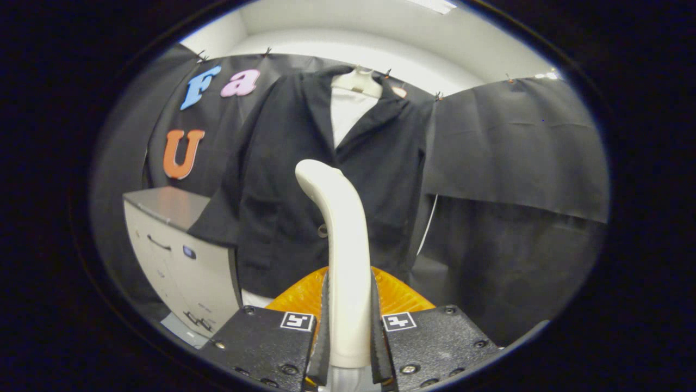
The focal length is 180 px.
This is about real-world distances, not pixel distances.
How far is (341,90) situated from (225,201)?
1.261ft

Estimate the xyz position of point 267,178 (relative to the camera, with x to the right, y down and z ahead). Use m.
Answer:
(-0.150, -0.040, 0.280)

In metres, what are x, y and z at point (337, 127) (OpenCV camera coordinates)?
(-0.030, -0.161, 0.323)

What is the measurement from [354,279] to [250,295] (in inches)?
11.87

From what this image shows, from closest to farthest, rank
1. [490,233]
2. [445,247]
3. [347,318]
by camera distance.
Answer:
1. [347,318]
2. [490,233]
3. [445,247]

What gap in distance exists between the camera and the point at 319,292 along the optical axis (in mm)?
93

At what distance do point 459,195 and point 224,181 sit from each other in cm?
84.0

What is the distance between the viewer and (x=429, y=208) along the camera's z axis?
91.7cm

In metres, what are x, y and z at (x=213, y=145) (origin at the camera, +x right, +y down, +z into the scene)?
(-0.652, -0.285, 0.585)

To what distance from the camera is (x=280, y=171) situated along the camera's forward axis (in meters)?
0.287

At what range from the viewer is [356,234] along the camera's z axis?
118 mm

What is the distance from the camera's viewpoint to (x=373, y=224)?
33.1 cm

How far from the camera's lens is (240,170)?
11.86 inches

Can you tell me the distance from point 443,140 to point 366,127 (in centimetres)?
70.0

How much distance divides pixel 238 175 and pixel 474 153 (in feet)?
2.771

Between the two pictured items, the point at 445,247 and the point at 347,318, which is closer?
the point at 347,318

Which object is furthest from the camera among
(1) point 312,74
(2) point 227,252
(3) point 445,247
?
(3) point 445,247

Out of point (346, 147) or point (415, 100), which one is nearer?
point (346, 147)

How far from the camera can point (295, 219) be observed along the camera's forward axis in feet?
0.951

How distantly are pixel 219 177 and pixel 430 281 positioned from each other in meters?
1.205

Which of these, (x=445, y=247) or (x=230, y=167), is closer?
(x=230, y=167)

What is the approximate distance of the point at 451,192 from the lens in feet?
2.366

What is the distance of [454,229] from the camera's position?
0.752m
